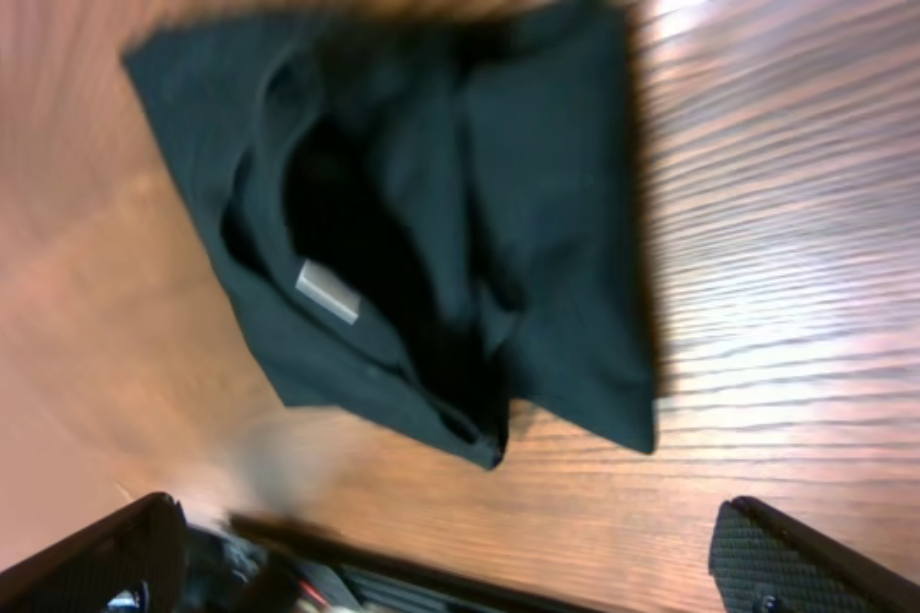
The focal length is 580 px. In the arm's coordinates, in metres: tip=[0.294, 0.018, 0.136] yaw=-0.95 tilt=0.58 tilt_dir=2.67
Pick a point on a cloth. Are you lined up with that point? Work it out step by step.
Cloth: at (401, 152)
Spot straight below the gripper: (670, 182)
Gap right in the image ≈ -0.081 m
Gap up in the image ≈ 0.007 m
Image right, in the arm's axes = (cos(yaw), sin(yaw)) = (cos(-0.95), sin(-0.95)) = (0.582, -0.813)
Image up, in the arm's axes = (-sin(yaw), cos(yaw)) = (0.813, 0.582)
Move = gap right * image right + gap up * image up = -0.081 * (0.582, -0.813) + 0.007 * (0.813, 0.582) = (-0.041, 0.070) m
New position = tip + move = (0.294, 0.018) + (-0.041, 0.070) = (0.253, 0.088) m
Distance to move = sqrt((-0.041)^2 + 0.070^2) = 0.081 m
Lined up (within 0.02 m)? 0.081 >= 0.02, so no
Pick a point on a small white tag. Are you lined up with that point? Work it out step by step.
Small white tag: at (318, 283)
Spot straight below the gripper: (670, 182)
Gap right in the image ≈ -0.095 m
Gap up in the image ≈ -0.030 m
Image right, in the arm's axes = (cos(yaw), sin(yaw)) = (cos(-0.95), sin(-0.95)) = (0.582, -0.813)
Image up, in the arm's axes = (-sin(yaw), cos(yaw)) = (0.813, 0.582)
Move = gap right * image right + gap up * image up = -0.095 * (0.582, -0.813) + (-0.030) * (0.813, 0.582) = (-0.080, 0.060) m
New position = tip + move = (0.294, 0.018) + (-0.080, 0.060) = (0.214, 0.078) m
Distance to move = sqrt((-0.080)^2 + 0.060^2) = 0.100 m
Lined up (within 0.02 m)? 0.100 >= 0.02, so no
